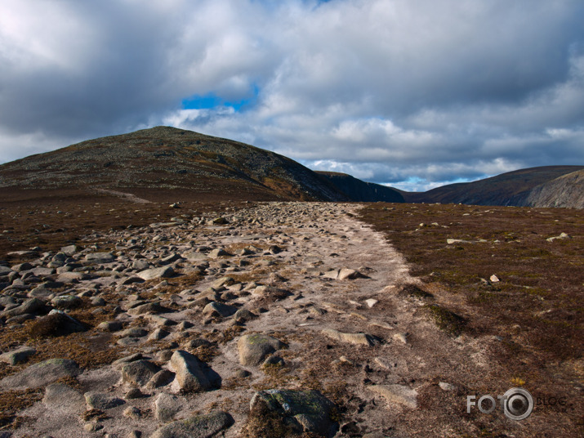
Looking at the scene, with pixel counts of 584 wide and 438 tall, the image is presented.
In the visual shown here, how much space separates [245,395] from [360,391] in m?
1.81

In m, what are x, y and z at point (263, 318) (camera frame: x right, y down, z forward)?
(-0.72, 2.50, 8.10)

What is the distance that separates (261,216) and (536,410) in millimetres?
27732

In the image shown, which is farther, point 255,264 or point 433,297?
point 255,264

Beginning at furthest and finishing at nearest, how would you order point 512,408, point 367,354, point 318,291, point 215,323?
1. point 318,291
2. point 215,323
3. point 367,354
4. point 512,408

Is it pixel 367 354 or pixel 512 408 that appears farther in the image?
pixel 367 354

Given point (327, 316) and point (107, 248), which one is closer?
point (327, 316)

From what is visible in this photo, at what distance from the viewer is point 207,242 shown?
18859 millimetres

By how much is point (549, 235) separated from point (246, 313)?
16.9 metres

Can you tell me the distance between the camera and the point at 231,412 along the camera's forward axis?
4.57 m

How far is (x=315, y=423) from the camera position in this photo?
4.26 m

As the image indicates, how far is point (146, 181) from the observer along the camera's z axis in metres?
76.8

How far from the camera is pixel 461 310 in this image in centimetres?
774

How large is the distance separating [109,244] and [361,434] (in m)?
18.2

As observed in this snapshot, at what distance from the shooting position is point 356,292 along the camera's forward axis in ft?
31.6

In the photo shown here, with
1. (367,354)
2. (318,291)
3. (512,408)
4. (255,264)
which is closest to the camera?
(512,408)

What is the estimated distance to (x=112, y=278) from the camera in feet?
39.2

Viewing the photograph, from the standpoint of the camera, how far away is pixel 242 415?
4.47 m

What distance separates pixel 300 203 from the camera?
52.5m

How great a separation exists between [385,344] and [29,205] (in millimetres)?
56808

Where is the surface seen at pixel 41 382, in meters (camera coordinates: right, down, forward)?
(-4.26, 2.77, 5.45)

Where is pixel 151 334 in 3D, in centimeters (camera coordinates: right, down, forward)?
(-316, 260, 722)

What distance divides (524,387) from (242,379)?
439cm
